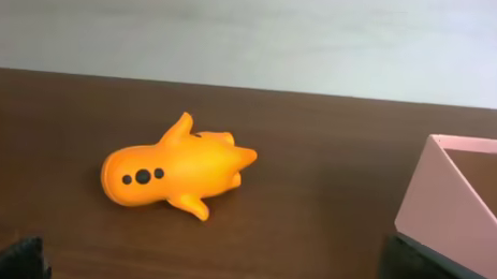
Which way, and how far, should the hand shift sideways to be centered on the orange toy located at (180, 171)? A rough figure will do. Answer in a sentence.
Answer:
Taken left-right from the claw, the orange toy located at (180, 171) is located 3 cm left.
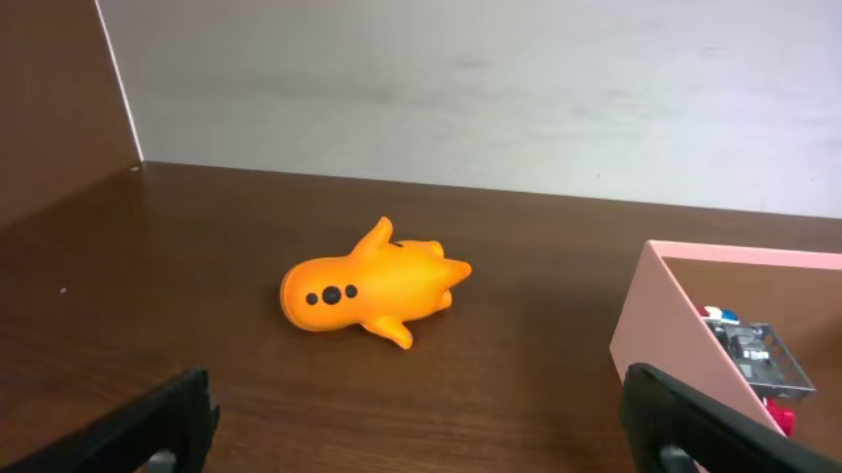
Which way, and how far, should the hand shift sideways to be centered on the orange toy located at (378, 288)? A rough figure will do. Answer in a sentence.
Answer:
Taken left-right from the claw, the orange toy located at (378, 288) is located 3 cm left.
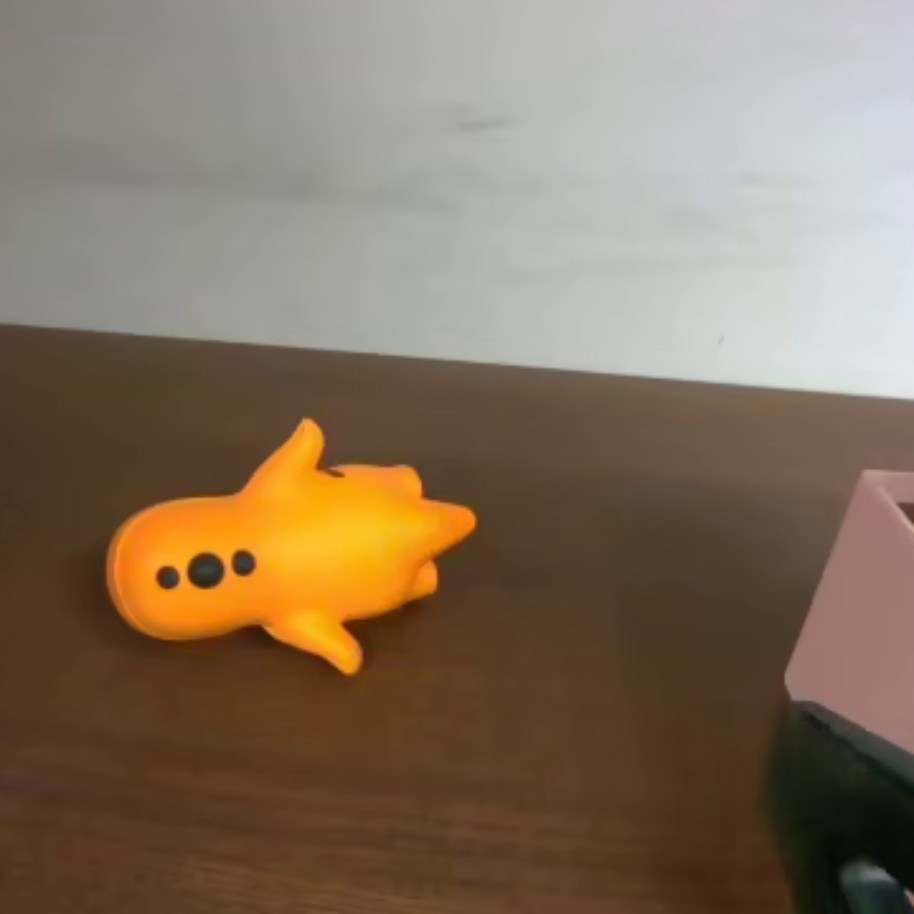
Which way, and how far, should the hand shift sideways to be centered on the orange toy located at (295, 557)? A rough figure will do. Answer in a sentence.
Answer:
Taken left-right from the claw, the orange toy located at (295, 557) is located 3 cm left.
